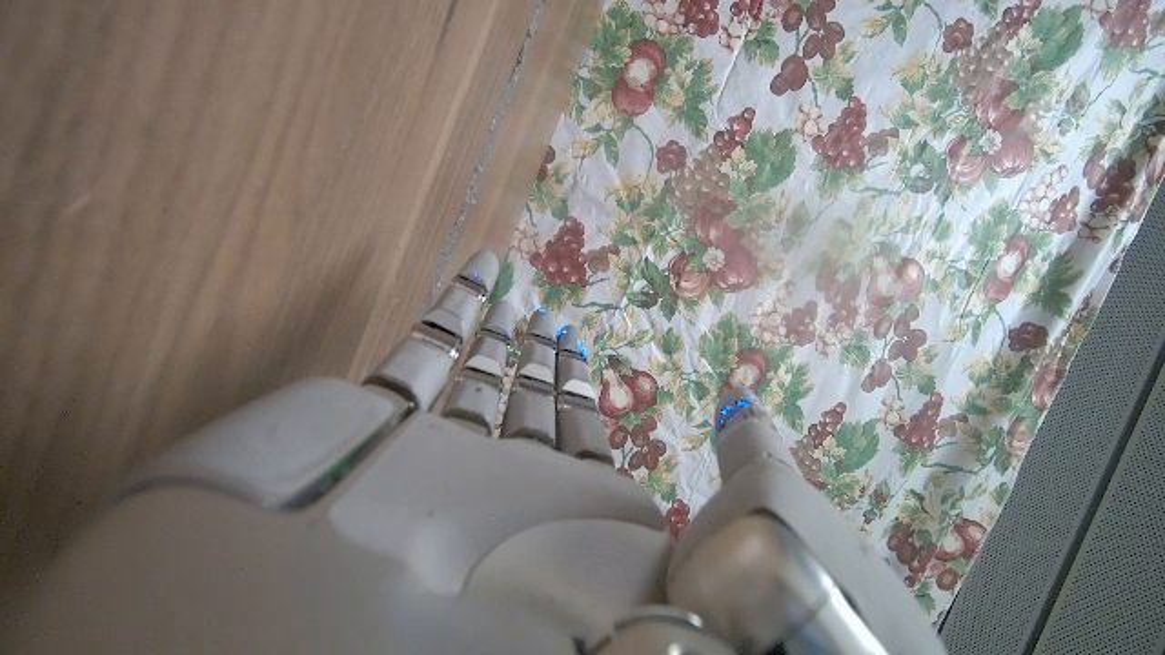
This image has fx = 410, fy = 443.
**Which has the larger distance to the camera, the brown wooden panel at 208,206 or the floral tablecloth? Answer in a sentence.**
The floral tablecloth is deeper.

